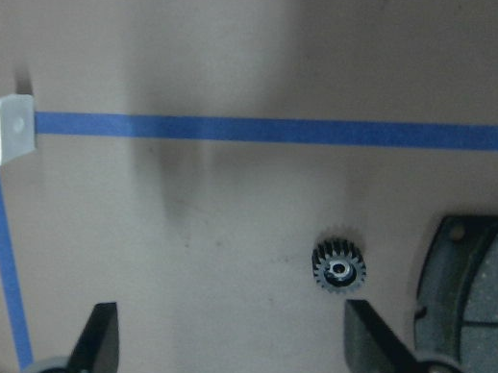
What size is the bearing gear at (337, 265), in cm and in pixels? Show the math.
Actual span ≈ 2.4 cm
Edge pixels: (329, 239), (346, 291)
Apparent span = sqrt((346 - 329)^2 + (291 - 239)^2) = 55 px
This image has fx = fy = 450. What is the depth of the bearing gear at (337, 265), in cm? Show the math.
Distance = focal length * actual span / apparent span = 450 * 2.4 / 55 = 19.6 cm
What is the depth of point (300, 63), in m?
0.170
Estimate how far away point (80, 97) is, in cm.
18.9
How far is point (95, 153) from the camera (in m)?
0.197
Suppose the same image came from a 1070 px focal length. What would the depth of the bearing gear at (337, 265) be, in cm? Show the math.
Distance = focal length * actual span / apparent span = 1070 * 2.4 / 55 = 46.7 cm
